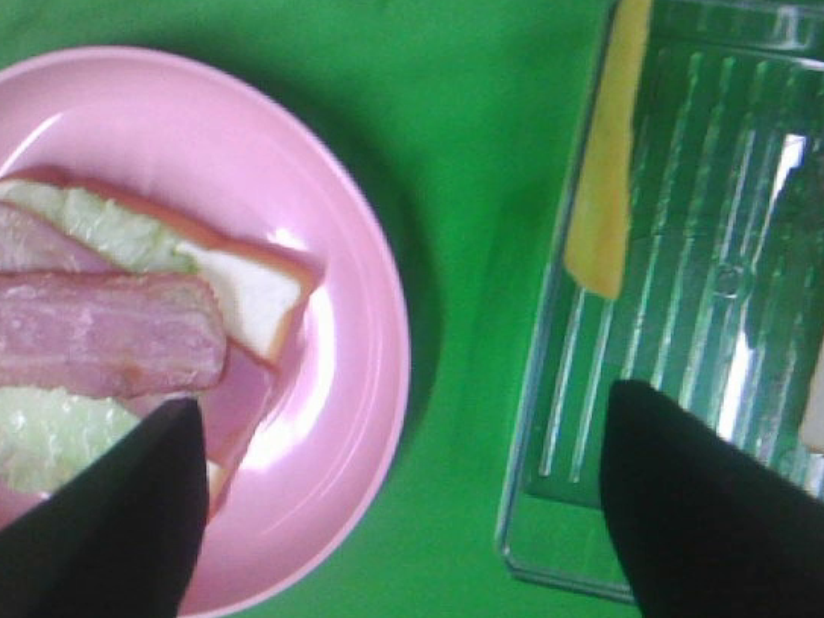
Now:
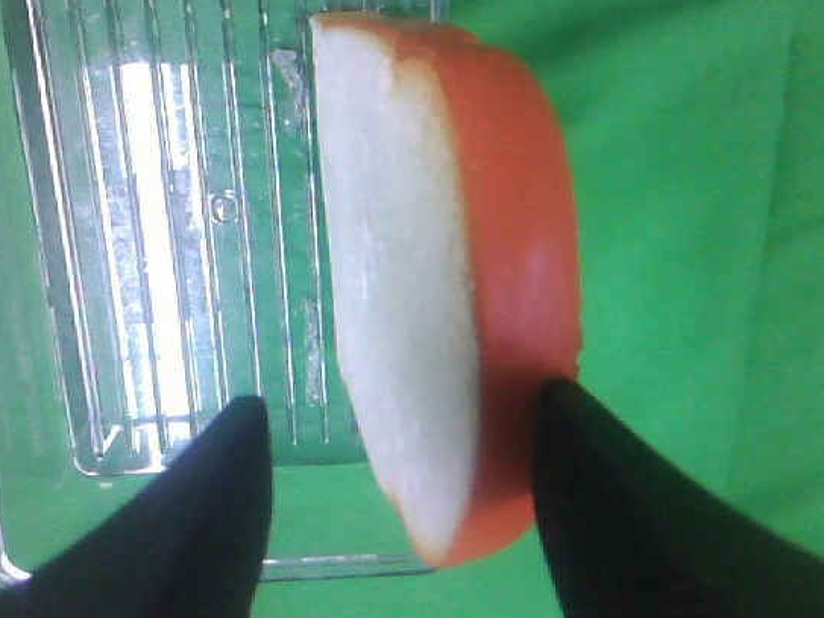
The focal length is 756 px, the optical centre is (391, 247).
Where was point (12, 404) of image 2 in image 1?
[485, 412]
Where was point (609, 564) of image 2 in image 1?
on the gripper
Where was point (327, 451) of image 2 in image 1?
hidden
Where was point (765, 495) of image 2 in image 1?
out of view
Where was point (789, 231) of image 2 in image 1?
out of view
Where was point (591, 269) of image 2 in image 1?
out of view
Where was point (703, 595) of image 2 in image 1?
on the gripper
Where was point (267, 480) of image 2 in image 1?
on the gripper
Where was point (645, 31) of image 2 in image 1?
out of view
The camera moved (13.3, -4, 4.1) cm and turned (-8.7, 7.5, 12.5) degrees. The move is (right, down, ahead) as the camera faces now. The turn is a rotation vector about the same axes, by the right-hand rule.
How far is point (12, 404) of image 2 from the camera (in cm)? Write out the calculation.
Match in image 1: (485, 412)
Lens distortion: small
Corrected for the turn = (485, 412) rotated by (8.7, -7.5, -12.5) degrees = (405, 282)
Disparity in x = 405 - 12 = 393 px
Pixels from centre = 405 - 391 = 14 px
Depth = (focal length * move right - pixels from centre * move ahead) / disparity = (756 * 13.3 - 14 * 4.1) / 393 = (10054.8 - 57.4) / 393 = 9997.4 / 393 = 25.4 cm
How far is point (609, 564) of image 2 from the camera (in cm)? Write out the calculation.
Match in image 1: it moves with the camera, so can't triangulate
Depth ≈ 8.9 cm
